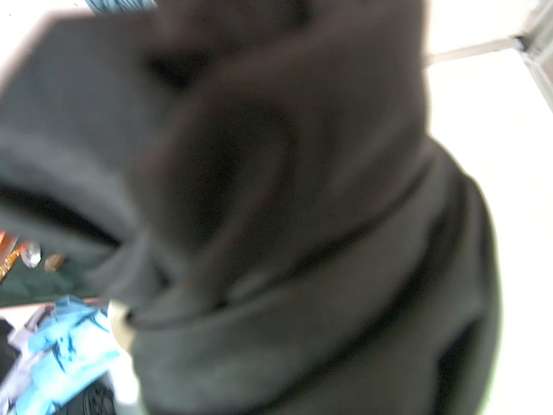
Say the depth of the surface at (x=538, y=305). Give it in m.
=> 0.263 m.
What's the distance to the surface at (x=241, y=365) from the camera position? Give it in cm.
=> 7.2 cm.
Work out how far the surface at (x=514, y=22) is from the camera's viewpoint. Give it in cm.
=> 37.6 cm.
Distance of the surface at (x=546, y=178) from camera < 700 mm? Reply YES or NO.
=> YES.
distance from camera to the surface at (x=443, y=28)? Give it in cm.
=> 37.7 cm.
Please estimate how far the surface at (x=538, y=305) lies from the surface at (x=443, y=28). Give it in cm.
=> 39.2 cm.
